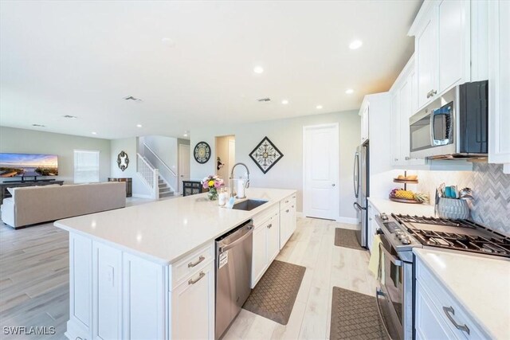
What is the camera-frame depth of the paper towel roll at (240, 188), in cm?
264.5
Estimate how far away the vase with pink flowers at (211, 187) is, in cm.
244.9
